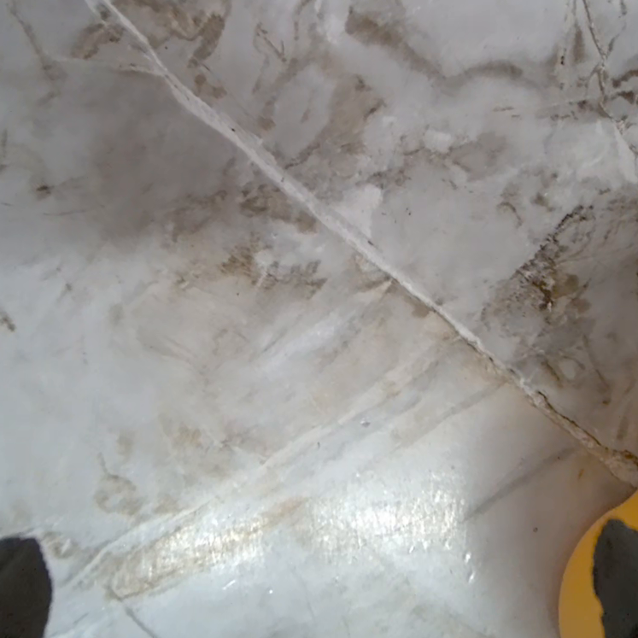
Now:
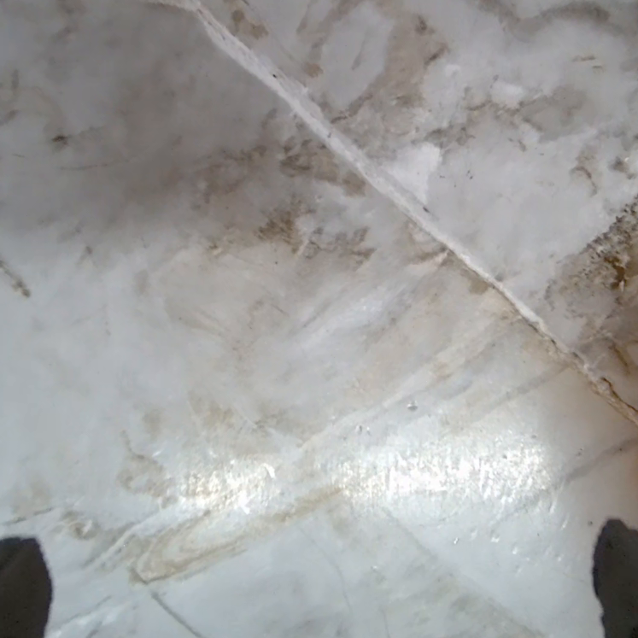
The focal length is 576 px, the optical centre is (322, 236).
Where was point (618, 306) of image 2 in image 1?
[548, 325]
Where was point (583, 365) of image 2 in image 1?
[520, 380]
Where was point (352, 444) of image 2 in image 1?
[311, 459]
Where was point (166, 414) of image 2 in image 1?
[138, 436]
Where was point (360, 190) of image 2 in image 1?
[312, 227]
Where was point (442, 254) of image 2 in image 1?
[387, 282]
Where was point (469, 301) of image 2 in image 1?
[413, 324]
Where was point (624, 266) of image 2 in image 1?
[550, 289]
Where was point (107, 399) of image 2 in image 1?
[84, 423]
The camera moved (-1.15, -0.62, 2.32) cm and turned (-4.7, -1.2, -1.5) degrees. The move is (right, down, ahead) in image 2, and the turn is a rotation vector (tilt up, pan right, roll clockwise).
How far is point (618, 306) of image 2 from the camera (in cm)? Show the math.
Same point in image 1: (548, 325)
Lens distortion: small
Corrected for the turn = (548, 325) rotated by (4.7, 1.2, 1.5) degrees = (558, 284)
Parallax in x = 558 - 618 = -60 px
Pixels from centre = 558 - 322 = 236 px
Depth = (focal length * move right - pixels from centre * move ahead) / parallax = (576 * (-1.15) - 236 * 2.32) / (-60) = (-662.4 - 547.52) / (-60) = -1209.92 / (-60) = 20.2 cm
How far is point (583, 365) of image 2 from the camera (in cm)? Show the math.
Same point in image 1: (520, 380)
Lens distortion: small, but non-square pixels can throw off triangulation
Depth by eye ~ 20.0 cm
